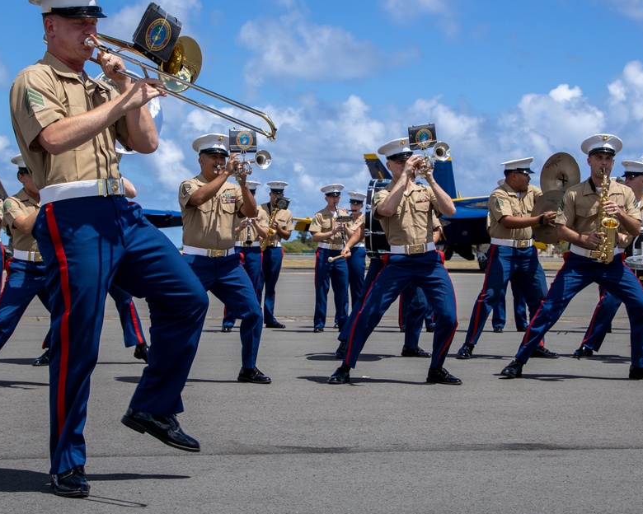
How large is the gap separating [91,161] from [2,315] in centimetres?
396

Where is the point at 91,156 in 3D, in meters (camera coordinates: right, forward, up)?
(-1.05, 4.47, 0.46)

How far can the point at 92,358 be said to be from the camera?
444 cm

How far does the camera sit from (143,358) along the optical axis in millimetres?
9471

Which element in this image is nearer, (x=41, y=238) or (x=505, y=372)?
(x=41, y=238)

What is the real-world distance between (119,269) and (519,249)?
695cm

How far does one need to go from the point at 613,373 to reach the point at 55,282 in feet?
19.2

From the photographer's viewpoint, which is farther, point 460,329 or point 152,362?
point 460,329

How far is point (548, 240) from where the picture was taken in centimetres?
890

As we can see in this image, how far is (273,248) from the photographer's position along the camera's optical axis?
16.2 m

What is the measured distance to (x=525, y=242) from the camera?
35.4 feet

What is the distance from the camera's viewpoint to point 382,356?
34.4 ft

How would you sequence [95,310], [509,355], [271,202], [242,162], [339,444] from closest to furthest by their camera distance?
1. [95,310]
2. [339,444]
3. [242,162]
4. [509,355]
5. [271,202]

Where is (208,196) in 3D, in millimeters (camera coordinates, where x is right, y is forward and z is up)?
(-933, 8042, 499)

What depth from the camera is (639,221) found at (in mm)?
8327

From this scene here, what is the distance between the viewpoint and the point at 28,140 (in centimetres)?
429

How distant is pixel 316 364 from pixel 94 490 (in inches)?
209

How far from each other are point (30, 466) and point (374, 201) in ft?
14.8

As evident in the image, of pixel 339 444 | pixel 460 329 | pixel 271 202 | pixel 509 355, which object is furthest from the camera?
pixel 271 202

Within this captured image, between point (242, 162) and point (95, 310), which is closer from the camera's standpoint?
point (95, 310)

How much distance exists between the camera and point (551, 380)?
26.8ft

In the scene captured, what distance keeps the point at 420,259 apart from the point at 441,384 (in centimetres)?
105

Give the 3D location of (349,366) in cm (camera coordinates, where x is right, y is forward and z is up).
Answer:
(23, 801, -90)
